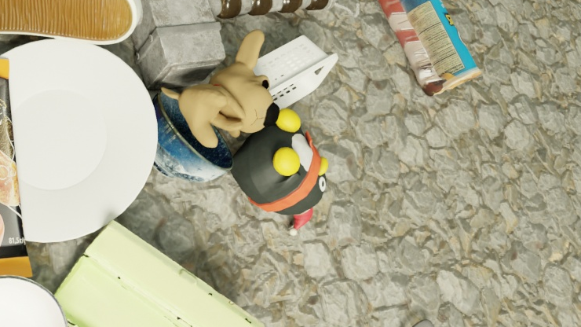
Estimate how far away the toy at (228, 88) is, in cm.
76.9
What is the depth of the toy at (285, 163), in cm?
81.2
